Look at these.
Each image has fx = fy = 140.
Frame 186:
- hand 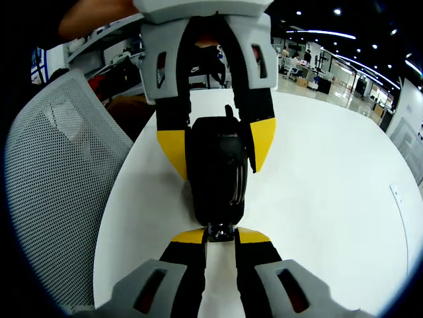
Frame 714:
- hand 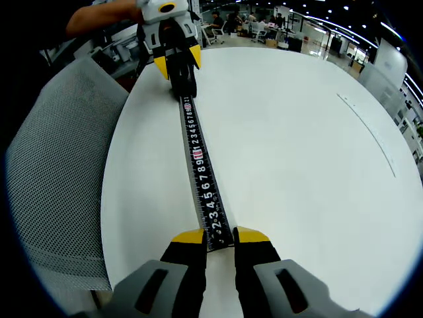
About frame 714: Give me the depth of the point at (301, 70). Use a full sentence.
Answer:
The camera is separated from the point at (301, 70) by 336 millimetres.
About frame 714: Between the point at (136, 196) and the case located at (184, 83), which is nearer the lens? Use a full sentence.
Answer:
Weighing the case located at (184, 83) against the point at (136, 196) for camera distance, the nearer is the point at (136, 196).
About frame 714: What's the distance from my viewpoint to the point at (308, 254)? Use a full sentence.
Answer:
The point at (308, 254) is at a depth of 104 millimetres.
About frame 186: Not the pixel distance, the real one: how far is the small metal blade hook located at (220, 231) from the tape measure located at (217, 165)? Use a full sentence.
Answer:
The estimated distance from the tape measure located at (217, 165) to the small metal blade hook located at (220, 231) is 64 millimetres.
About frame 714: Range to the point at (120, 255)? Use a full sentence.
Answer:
In camera coordinates, the point at (120, 255) has a depth of 110 millimetres.
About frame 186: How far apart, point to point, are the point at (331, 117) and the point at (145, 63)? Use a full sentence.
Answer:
The segment joining the point at (331, 117) and the point at (145, 63) has a length of 507 millimetres.
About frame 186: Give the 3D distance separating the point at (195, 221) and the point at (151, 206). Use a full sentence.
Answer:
Measured point to point, the point at (195, 221) and the point at (151, 206) are 57 millimetres apart.
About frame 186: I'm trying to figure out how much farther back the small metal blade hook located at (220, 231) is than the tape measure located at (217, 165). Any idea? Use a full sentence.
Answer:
Along the optical axis, the small metal blade hook located at (220, 231) is offset behind the tape measure located at (217, 165) by 21 millimetres.
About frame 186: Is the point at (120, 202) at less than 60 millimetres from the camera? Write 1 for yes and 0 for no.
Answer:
0
